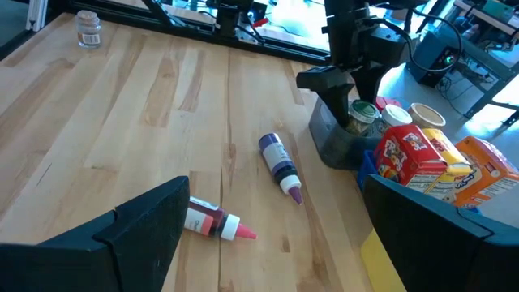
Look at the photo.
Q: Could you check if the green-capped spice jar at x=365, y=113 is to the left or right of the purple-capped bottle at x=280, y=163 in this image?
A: Right
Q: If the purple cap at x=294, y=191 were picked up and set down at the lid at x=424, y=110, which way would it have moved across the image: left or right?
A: Right
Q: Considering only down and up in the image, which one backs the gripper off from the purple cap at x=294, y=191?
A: Up
